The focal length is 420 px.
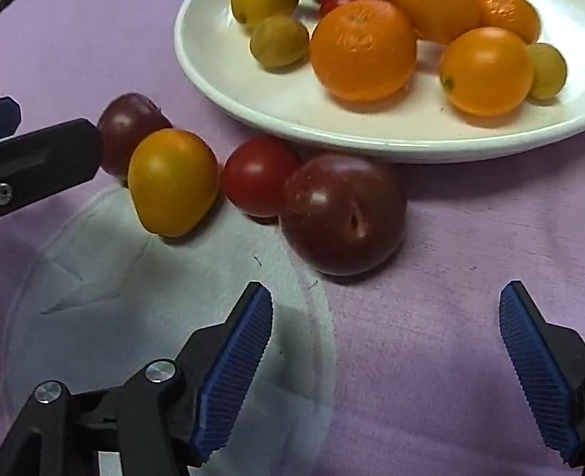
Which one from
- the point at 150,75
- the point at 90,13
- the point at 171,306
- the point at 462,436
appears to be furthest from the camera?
the point at 90,13

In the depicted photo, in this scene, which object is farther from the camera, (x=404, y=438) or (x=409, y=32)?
(x=409, y=32)

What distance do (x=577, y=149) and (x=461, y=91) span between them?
61 mm

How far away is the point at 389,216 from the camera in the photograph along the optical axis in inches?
4.88

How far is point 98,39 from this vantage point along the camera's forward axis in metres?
0.281

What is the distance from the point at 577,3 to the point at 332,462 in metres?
0.272

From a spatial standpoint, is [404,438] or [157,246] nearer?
[404,438]

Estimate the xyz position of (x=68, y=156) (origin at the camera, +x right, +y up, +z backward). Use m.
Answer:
(-0.065, 0.020, -0.106)

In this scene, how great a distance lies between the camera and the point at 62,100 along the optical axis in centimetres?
24.7

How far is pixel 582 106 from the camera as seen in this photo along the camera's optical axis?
13.4 centimetres

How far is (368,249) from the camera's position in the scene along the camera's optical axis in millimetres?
125

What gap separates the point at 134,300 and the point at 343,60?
0.126m

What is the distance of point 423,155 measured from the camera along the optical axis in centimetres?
12.5

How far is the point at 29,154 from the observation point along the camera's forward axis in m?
0.094

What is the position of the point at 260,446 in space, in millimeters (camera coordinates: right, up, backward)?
(-13, -66, -122)

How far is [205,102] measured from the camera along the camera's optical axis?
0.208 meters

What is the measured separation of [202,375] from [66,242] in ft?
0.443

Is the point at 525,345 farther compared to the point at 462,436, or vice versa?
the point at 462,436

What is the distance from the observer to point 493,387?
0.113 metres

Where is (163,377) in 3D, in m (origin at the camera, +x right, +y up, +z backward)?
(-0.028, -0.030, -0.082)

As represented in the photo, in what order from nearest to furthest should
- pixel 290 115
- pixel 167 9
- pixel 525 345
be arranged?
pixel 525 345 < pixel 290 115 < pixel 167 9

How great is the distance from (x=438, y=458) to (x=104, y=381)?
11.9 centimetres

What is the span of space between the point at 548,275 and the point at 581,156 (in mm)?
62
